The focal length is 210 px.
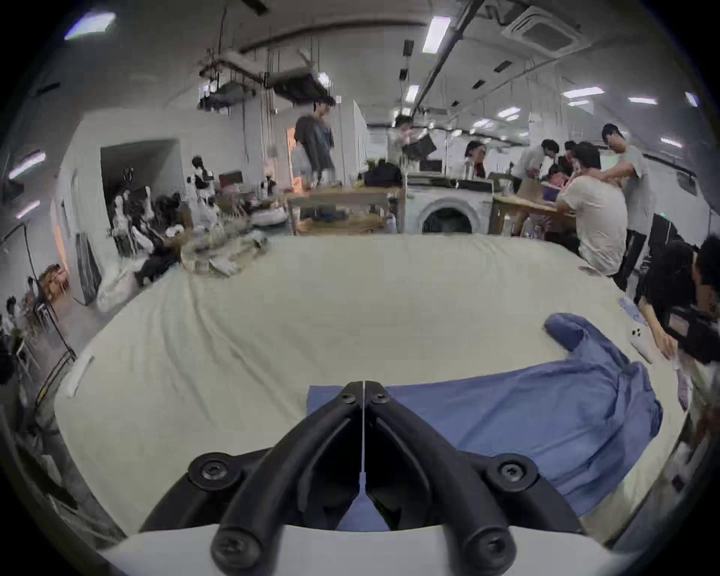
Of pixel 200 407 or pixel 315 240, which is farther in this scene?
pixel 315 240

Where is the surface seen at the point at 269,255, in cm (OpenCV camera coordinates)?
(-33.7, -12.4, 73.6)

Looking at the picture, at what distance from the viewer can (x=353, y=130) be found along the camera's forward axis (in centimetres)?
477.1

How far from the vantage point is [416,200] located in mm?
1201

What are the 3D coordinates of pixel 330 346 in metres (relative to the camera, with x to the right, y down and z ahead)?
(-0.050, 0.097, 0.348)

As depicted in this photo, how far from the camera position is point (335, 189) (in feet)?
4.619

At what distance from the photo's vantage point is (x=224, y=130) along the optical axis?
366.9cm

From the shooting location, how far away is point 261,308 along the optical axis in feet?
1.455

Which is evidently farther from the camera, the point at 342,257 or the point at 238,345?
the point at 342,257

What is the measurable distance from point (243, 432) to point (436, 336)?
0.339m

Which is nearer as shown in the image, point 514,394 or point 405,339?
point 514,394

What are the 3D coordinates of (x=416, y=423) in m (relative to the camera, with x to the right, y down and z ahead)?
(0.022, 0.053, 0.071)

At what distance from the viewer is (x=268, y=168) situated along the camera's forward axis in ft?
15.971

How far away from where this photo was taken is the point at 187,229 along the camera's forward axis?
2.261m

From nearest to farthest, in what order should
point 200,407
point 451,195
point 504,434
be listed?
point 504,434 → point 200,407 → point 451,195

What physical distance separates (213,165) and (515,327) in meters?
5.795

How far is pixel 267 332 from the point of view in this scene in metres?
0.375

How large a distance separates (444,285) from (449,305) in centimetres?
8.8

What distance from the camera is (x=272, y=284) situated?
54.2cm

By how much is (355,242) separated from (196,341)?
2.124 feet

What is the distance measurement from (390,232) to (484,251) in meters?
0.926

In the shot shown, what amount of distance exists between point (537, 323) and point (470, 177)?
1.118m

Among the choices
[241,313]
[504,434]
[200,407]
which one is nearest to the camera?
[504,434]
